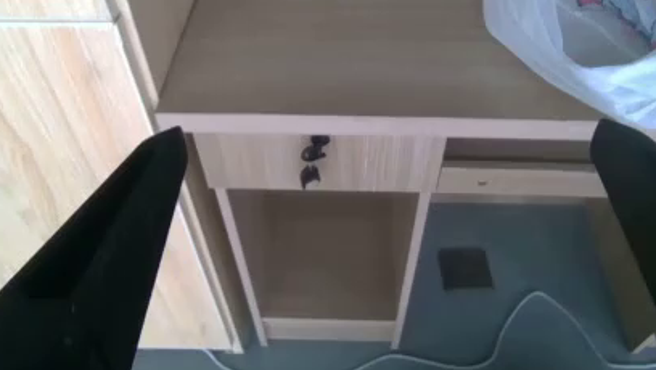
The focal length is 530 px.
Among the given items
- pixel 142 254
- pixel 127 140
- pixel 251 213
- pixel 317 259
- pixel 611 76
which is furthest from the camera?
pixel 317 259

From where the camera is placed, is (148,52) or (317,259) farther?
(317,259)

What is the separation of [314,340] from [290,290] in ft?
0.40

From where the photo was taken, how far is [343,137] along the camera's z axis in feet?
1.82

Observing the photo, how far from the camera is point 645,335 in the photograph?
0.97 meters

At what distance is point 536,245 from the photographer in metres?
1.14

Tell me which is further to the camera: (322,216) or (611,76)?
(322,216)

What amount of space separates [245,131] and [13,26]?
8.63 inches

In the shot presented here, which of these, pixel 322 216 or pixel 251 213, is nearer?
pixel 251 213

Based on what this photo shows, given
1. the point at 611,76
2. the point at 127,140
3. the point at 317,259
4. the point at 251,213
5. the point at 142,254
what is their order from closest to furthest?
1. the point at 142,254
2. the point at 611,76
3. the point at 127,140
4. the point at 251,213
5. the point at 317,259

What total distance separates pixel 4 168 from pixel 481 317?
85.5cm

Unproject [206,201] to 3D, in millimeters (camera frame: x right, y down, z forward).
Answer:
(-161, 23, 696)

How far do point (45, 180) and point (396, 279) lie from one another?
0.56 m

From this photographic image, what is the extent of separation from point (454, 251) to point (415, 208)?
472 mm

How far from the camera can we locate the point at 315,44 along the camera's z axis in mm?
590

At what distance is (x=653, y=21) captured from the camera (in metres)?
0.59

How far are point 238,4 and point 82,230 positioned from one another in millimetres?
592

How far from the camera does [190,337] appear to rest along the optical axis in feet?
2.98

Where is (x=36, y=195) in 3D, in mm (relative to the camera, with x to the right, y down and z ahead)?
(-341, 12, 616)

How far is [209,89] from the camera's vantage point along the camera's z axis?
545 mm

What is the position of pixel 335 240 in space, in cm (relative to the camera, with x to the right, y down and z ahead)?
(1.2, 10.8, 102.6)

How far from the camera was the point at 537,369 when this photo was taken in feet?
3.25

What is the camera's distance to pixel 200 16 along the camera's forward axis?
0.62 m
